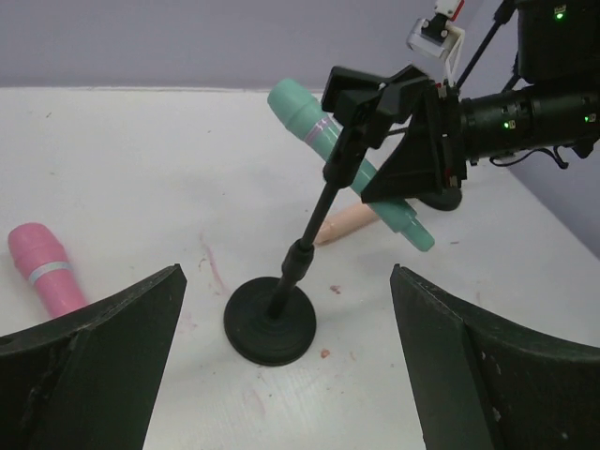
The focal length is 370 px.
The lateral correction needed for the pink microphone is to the left.
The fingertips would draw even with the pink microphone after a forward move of 138 mm.
